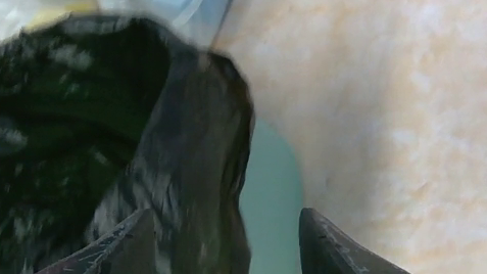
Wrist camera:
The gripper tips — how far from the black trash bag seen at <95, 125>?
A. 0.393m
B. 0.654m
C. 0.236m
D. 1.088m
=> C
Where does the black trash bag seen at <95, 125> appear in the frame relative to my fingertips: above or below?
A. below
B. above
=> B
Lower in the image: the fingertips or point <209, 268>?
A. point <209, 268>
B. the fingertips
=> A
